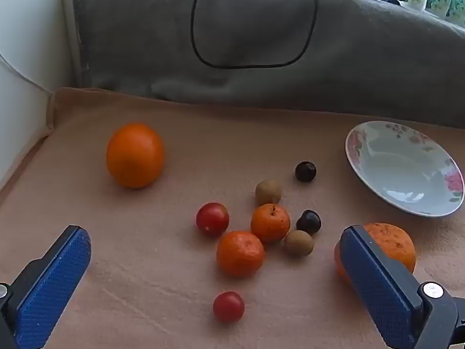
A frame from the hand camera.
By true physical size, the smaller of the small red tomato at x=212, y=220 and the big orange at x=134, y=150 is the small red tomato.
If the big orange at x=134, y=150 were picked up and set down at the floral plate at x=399, y=161, it would have traveled across the image to the right.
The big orange at x=134, y=150 is the target; the vertical direction the small red tomato at x=212, y=220 needs to travel in the image is up.
For the floral plate at x=399, y=161 to end up where the small red tomato at x=212, y=220 is, the camera-frame move is 258 mm left, 44 mm down and 92 mm back.
